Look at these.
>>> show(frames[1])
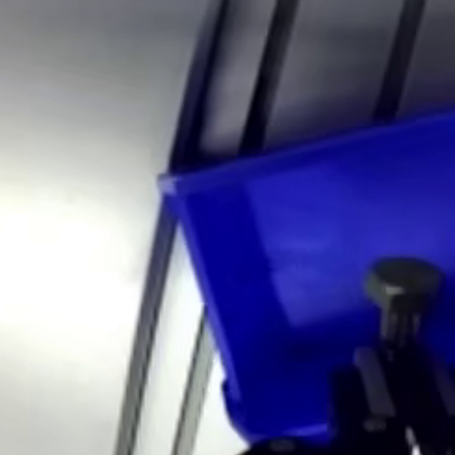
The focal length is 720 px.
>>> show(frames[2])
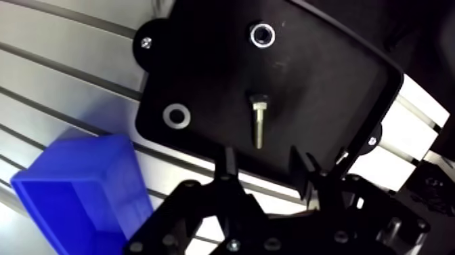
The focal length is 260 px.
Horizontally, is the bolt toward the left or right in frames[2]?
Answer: left
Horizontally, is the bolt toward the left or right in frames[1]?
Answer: right
